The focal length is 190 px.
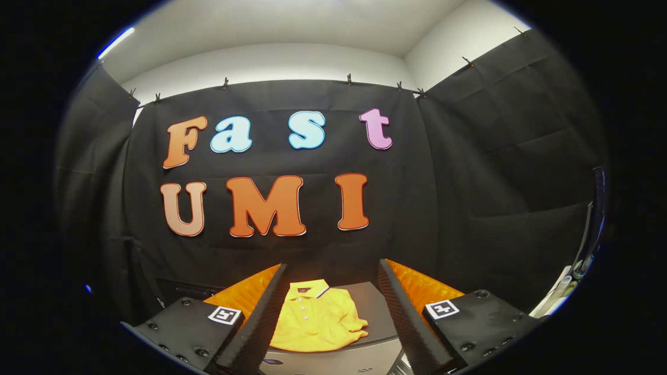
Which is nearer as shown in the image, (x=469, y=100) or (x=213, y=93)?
(x=469, y=100)

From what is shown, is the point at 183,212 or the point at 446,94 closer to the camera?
the point at 183,212

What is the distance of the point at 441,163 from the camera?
1.195 meters

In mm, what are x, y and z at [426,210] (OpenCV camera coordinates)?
(611, 173, 1164)

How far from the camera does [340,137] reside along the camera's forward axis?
116.5 centimetres

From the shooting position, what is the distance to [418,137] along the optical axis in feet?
4.313

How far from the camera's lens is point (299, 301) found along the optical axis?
519 mm

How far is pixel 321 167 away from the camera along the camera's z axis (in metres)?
1.074

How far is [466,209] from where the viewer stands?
97.2cm

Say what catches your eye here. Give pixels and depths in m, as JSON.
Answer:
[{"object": "small yellow polo shirt", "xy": [316, 320], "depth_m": 0.422}, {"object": "box-like machine", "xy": [376, 305], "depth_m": 0.514}]

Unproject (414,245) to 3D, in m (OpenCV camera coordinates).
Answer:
(0.511, 0.417, 1.095)

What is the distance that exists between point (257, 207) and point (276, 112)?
0.708 m

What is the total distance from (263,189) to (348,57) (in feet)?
8.825

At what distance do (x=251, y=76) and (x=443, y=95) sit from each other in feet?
6.908

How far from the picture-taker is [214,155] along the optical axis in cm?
95.7

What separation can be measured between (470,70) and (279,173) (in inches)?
60.71

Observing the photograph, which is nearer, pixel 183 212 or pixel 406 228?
pixel 183 212

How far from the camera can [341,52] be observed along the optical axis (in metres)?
2.294
